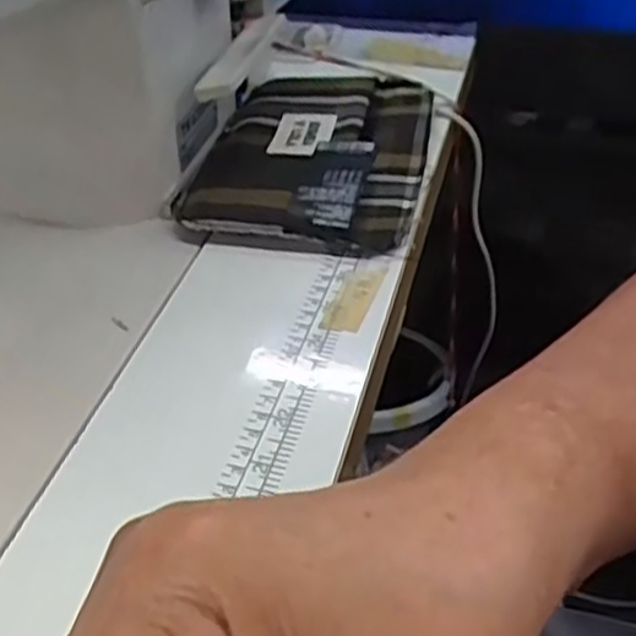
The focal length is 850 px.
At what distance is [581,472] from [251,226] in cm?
28.1

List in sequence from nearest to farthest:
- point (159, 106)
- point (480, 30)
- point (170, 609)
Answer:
1. point (170, 609)
2. point (159, 106)
3. point (480, 30)

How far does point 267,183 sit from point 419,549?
0.332 meters

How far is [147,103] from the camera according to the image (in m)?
0.440

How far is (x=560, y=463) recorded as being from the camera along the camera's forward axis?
19.1 centimetres

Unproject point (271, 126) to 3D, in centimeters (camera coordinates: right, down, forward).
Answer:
(-2.9, -12.0, 52.8)

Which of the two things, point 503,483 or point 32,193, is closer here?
point 503,483

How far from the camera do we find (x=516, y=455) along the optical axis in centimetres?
19.0

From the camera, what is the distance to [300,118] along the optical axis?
0.527 m

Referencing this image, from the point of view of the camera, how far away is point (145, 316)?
401 mm

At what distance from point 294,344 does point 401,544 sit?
9.03 inches

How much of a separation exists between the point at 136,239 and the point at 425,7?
1.249ft

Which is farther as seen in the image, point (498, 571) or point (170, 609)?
point (498, 571)

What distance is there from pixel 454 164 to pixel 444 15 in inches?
6.51

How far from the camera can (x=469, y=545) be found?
16.5cm

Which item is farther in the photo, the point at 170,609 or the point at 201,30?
the point at 201,30

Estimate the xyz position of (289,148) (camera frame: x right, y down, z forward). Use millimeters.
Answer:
(-17, -101, 500)

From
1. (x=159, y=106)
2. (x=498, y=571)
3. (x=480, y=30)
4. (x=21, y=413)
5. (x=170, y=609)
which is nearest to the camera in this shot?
(x=170, y=609)

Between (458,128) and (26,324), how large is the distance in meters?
0.333

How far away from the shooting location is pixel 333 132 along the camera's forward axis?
0.513 meters

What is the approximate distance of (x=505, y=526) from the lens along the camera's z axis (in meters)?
0.172

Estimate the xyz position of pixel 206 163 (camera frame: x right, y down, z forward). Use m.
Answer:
(-0.067, -0.093, 0.502)

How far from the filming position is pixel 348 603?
0.491 feet
